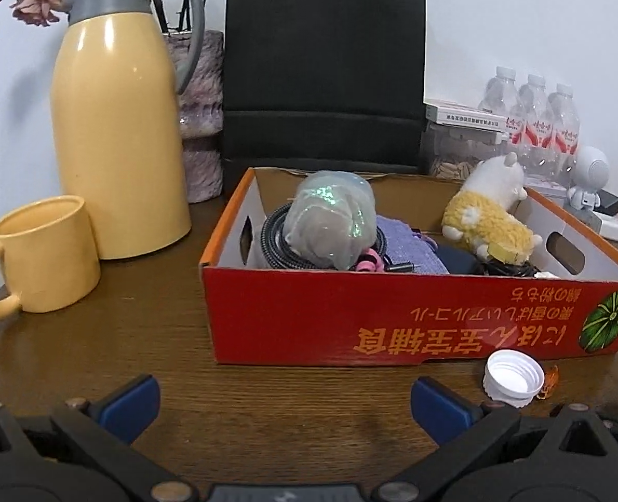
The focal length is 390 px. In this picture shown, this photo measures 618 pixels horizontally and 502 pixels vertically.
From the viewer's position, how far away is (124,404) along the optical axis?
10.4 centimetres

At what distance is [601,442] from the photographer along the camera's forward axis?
0.208 feet

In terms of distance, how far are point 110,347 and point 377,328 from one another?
0.18 meters

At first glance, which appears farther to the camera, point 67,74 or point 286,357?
point 67,74

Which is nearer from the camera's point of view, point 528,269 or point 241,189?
point 528,269

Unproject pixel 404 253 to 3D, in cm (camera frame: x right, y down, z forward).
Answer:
(7.6, 0.1, 30.2)

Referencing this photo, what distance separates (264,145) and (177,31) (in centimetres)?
19.3

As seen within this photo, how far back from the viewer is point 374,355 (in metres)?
0.23

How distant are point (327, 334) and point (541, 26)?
65.4 cm

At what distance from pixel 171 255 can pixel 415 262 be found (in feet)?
0.78

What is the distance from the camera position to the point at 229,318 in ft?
0.71

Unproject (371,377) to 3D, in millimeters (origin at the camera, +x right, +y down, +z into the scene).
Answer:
(39, 78, 229)

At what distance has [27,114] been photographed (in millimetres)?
549

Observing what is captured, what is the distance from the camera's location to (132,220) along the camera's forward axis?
0.35 metres

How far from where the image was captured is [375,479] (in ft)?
0.53

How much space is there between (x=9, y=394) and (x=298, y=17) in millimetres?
495

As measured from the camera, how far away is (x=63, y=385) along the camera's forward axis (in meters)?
0.20

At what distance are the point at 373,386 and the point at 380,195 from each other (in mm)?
249

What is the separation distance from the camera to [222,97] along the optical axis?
1.524ft

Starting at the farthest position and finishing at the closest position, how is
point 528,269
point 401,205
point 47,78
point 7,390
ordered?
point 47,78 > point 401,205 > point 528,269 > point 7,390

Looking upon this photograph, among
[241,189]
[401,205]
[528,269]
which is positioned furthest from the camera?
[401,205]

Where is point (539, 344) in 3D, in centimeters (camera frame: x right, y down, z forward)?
(16.4, 6.1, 23.1)

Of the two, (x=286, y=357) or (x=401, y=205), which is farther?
(x=401, y=205)
